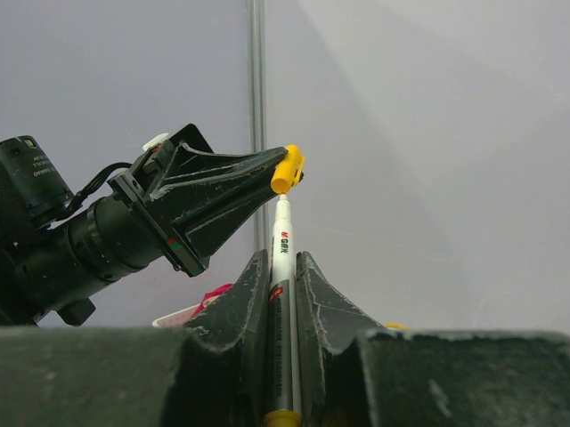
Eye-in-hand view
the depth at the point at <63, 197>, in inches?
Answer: about 10.8 in
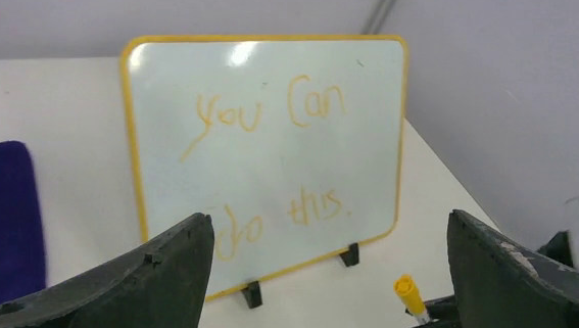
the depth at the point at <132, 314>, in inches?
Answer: about 3.6 in
